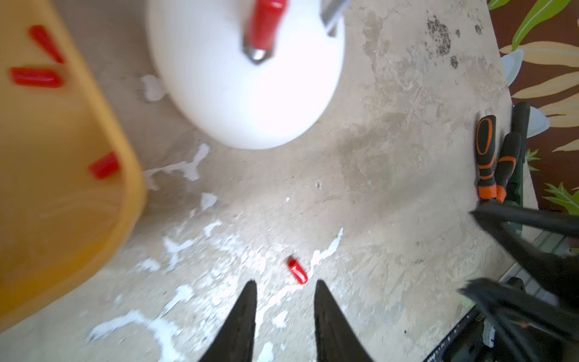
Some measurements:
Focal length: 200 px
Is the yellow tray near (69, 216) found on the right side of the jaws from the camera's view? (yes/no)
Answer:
No
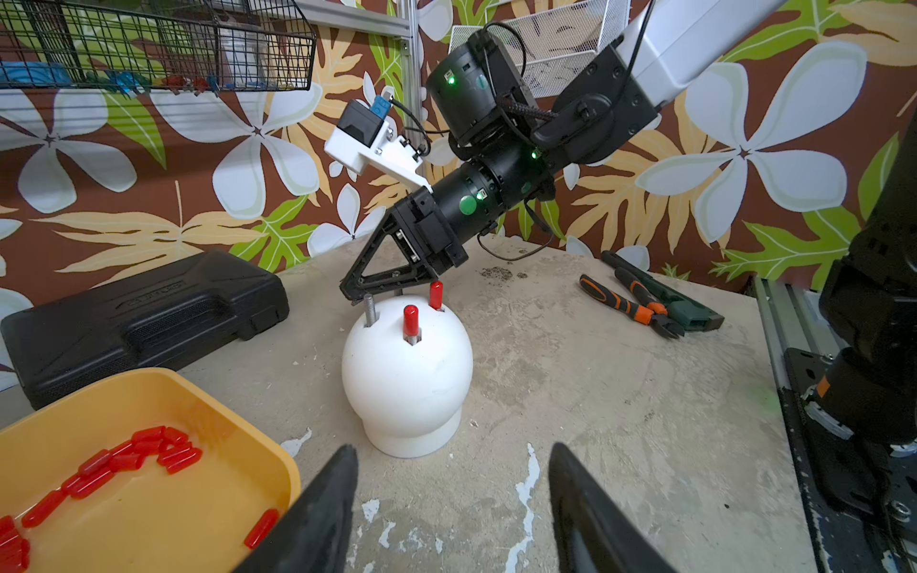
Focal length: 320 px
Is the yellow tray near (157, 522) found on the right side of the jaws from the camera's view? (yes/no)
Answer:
No
